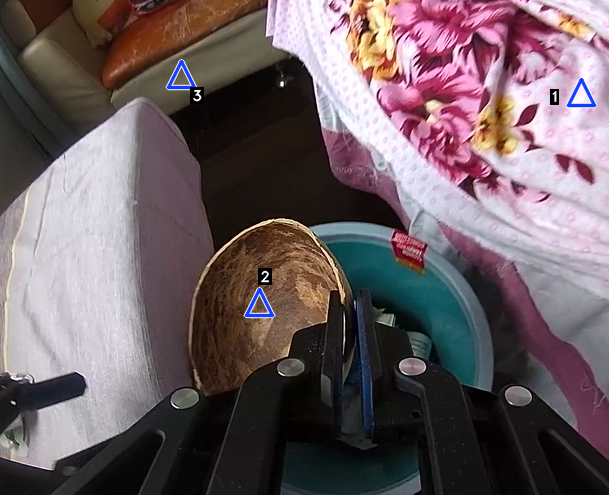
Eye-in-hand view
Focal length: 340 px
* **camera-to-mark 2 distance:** 171 millimeters
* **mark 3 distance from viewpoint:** 949 millimeters
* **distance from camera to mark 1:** 134 millimeters
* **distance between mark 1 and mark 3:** 1095 millimeters
